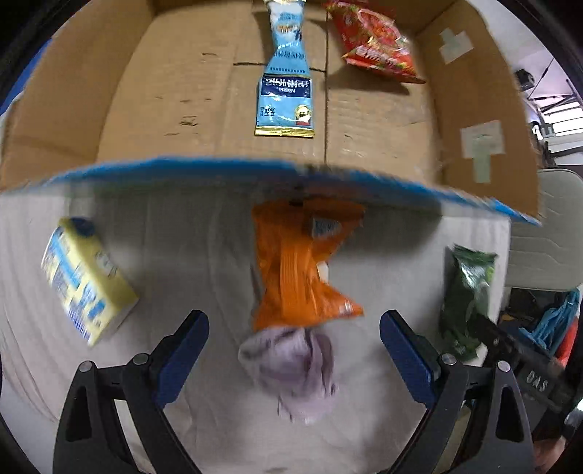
Point (x=319, y=251) or point (x=428, y=249): which one is farther away from the camera?
Options: point (x=319, y=251) | point (x=428, y=249)
Answer: point (x=428, y=249)
What distance is point (x=289, y=325) from the camera at?
Options: 14.3 centimetres | 7.9 centimetres | 4.4 centimetres | 25.7 centimetres
Answer: 14.3 centimetres
Say how far point (x=289, y=325) is from point (x=196, y=130).
Options: 15.4 centimetres | 8.3 centimetres
Answer: 15.4 centimetres
